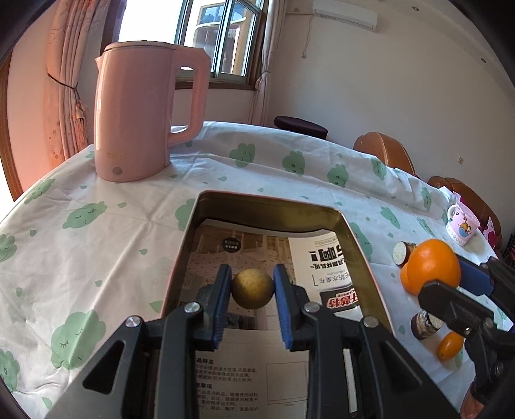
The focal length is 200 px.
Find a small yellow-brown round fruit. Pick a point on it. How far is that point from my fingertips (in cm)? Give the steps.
Where the fingertips would meet: at (251, 271), depth ~ 13.1 cm
Small yellow-brown round fruit: at (253, 285), depth ~ 10.8 cm
Forward = object depth - fingertip depth = 10.8 - 13.1 = -2.3 cm
Right of the fingertips ~ 0.1 cm
Down from the fingertips ~ 0.2 cm
Straight-line distance = sqrt(forward**2 + right**2 + down**2) = sqrt((-2.3)**2 + 0.1**2 + 0.2**2) = 2.3 cm
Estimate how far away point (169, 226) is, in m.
0.200
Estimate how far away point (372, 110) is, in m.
1.771
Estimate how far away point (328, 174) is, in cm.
35.2
